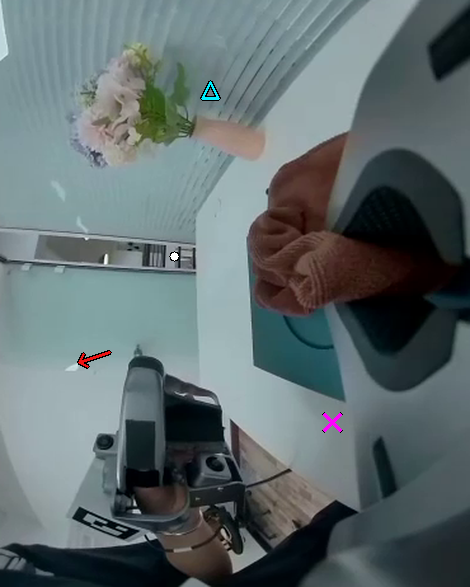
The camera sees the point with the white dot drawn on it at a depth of 2302 mm.
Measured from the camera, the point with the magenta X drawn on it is 195 mm away.
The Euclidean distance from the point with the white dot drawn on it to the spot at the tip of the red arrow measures 1568 mm.
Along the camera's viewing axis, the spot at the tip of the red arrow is 1423 mm out.
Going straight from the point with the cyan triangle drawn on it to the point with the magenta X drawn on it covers 533 mm.
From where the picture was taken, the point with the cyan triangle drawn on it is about 227 mm away.
